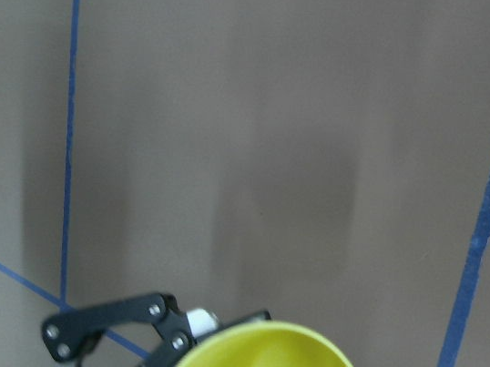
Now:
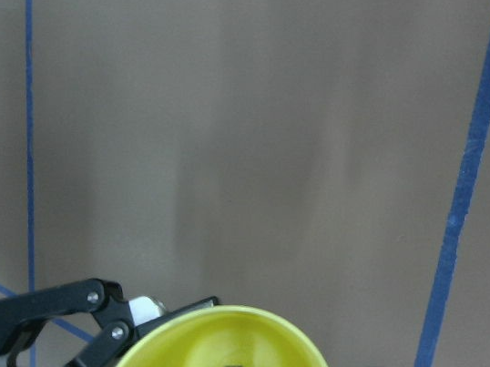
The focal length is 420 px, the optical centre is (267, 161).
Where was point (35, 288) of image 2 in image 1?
[67, 288]
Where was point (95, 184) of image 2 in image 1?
[131, 192]
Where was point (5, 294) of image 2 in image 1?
[37, 293]
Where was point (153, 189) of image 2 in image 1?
[187, 200]
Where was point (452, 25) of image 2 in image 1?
[480, 61]
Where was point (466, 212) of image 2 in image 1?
[489, 235]
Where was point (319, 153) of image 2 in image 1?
[349, 173]
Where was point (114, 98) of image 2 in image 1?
[153, 113]
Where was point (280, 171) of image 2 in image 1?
[311, 188]
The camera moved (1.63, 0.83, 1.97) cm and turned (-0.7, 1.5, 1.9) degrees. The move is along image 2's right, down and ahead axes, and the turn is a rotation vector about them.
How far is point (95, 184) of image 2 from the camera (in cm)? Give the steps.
Match in image 1: (131, 192)
Lens distortion: small
Corrected for the turn = (131, 192) rotated by (0.7, -1.5, -1.9) degrees = (120, 192)
Disparity in x = 120 − 95 = 25 px
Pixels from centre = 120 − 267 = -147 px
Depth = (focal length × move right − pixels from centre × move ahead) ÷ disparity = (420 × 1.63 − (-147) × 1.97) ÷ 25 = (684.6 − (-289.59)) ÷ 25 = 974.19 ÷ 25 = 39.0 cm
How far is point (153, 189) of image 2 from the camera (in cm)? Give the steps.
Match in image 1: (187, 200)
Lens distortion: small
Corrected for the turn = (187, 200) rotated by (0.7, -1.5, -1.9) degrees = (177, 198)
Disparity in x = 177 − 153 = 24 px
Pixels from centre = 177 − 267 = -90 px
Depth = (focal length × move right − pixels from centre × move ahead) ÷ disparity = (420 × 1.63 − (-90) × 1.97) ÷ 24 = (684.6 − (-177.3)) ÷ 24 = 861.9 ÷ 24 = 35.9 cm
